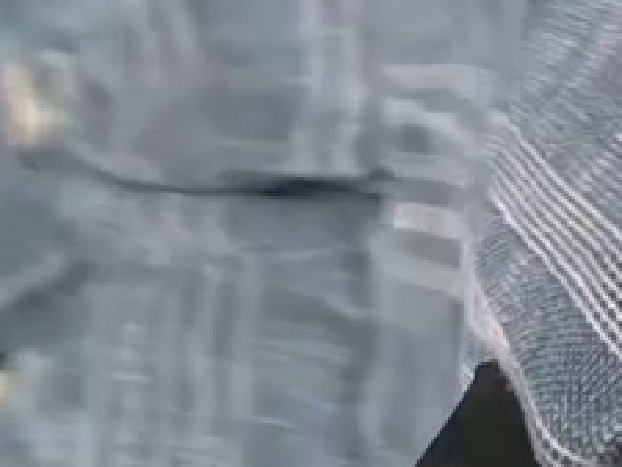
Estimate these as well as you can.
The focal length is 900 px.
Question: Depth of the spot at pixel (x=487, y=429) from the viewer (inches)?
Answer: 3

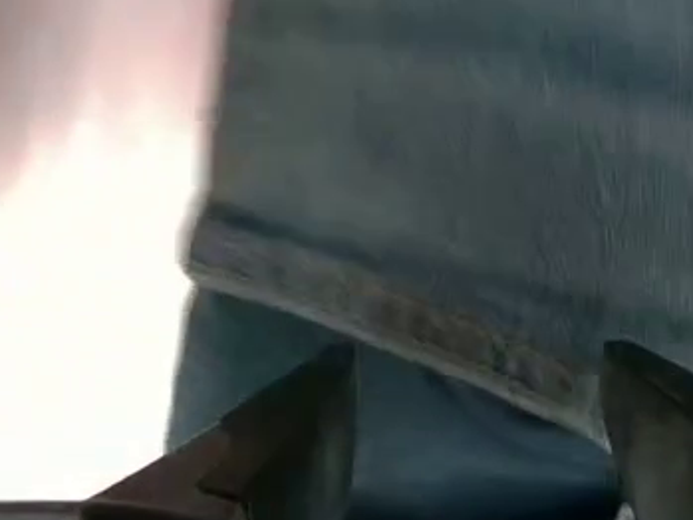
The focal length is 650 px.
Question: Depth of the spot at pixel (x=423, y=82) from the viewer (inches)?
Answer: 5

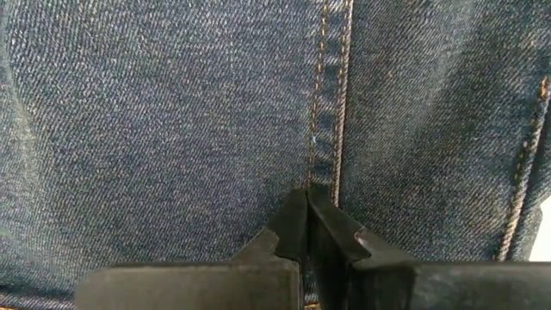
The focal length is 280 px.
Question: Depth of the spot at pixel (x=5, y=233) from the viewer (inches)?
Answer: 5

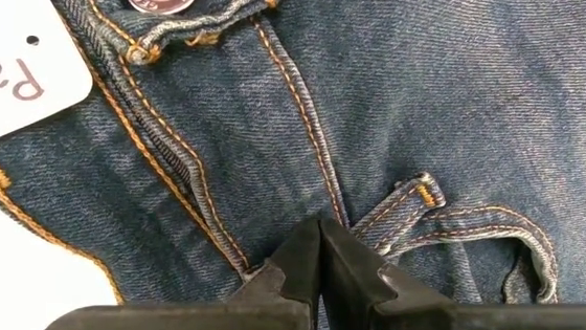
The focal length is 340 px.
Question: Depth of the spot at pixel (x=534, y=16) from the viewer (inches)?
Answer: 5

